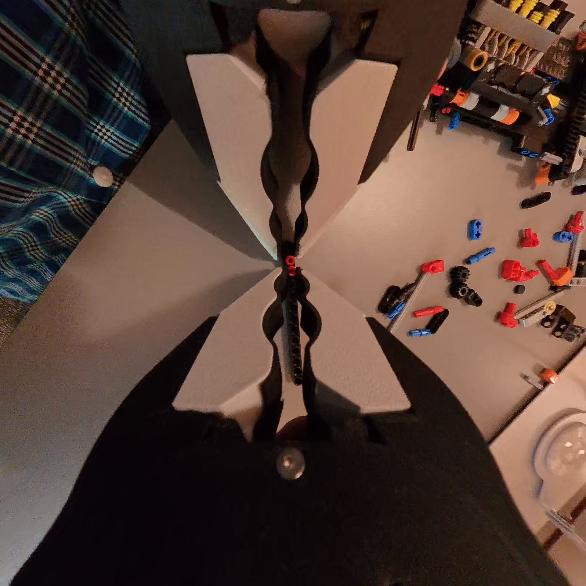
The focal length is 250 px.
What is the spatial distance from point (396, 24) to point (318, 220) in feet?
0.23

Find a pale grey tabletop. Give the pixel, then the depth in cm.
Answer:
[158,285], 15.2 cm

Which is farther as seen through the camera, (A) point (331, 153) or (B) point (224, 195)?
(B) point (224, 195)

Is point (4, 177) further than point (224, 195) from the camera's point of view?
No

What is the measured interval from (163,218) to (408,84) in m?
0.13

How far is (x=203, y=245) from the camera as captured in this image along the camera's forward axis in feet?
0.50

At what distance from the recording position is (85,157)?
0.12 metres

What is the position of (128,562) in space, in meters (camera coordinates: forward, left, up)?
(0.038, 0.025, -0.042)

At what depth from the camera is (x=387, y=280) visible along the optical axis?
185mm

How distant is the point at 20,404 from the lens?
14.9 cm

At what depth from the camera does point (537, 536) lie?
11.96 inches

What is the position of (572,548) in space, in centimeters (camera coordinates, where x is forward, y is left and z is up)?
(32.6, -37.1, -33.9)

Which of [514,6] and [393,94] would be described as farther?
[514,6]

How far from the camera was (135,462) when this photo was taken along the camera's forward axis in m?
0.05

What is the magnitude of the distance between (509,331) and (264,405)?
25.3 cm

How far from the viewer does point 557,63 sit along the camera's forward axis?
165 mm

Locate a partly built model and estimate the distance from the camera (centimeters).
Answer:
[520, 79], 13.6 centimeters

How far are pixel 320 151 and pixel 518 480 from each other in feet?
1.27

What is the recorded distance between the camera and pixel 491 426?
0.800 ft
